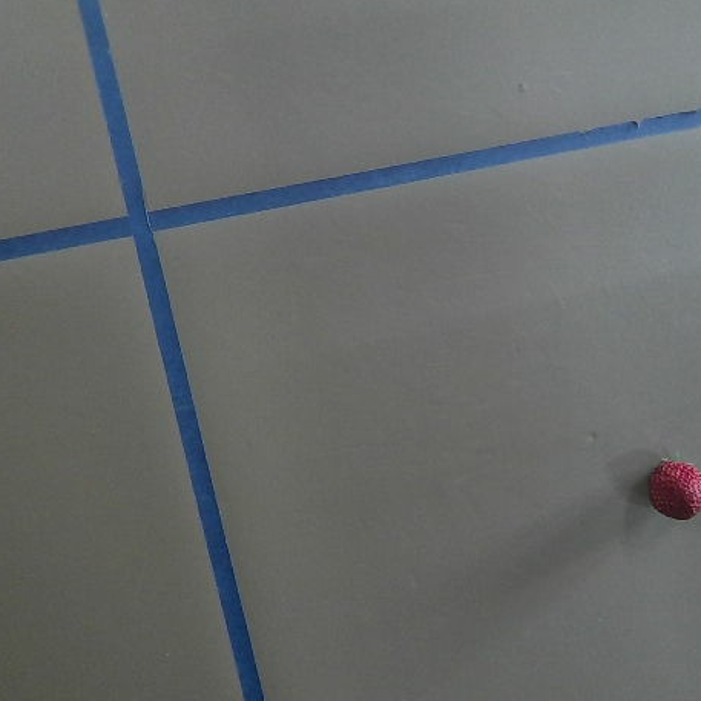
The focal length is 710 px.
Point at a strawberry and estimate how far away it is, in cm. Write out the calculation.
Position in the image: (680, 487)
Endpoints: (679, 462), (679, 519)
Apparent size = 519 - 462 = 57 px
Physical size ≈ 2.9 cm
Distance = focal length · physical size / apparent size = 710 · 2.9 / 57 = 36.1 cm
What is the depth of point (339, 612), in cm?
36.9
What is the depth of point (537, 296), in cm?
38.1
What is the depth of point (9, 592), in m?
0.343
